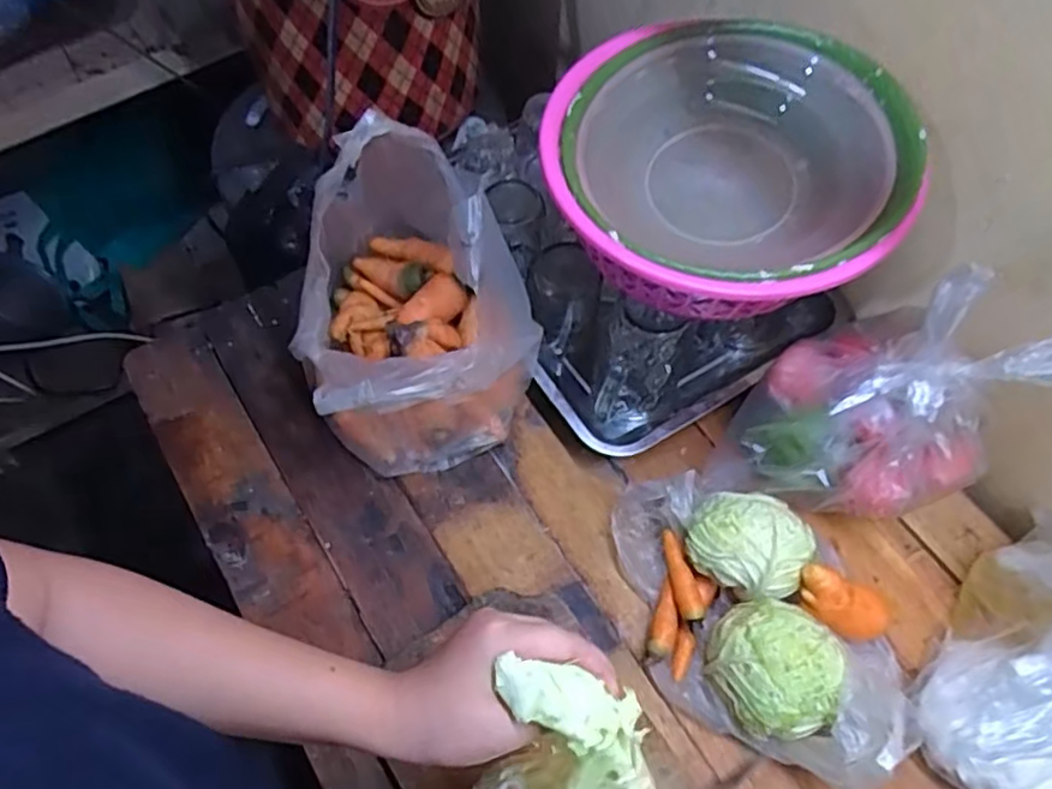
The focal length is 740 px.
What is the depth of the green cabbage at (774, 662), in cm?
53.9
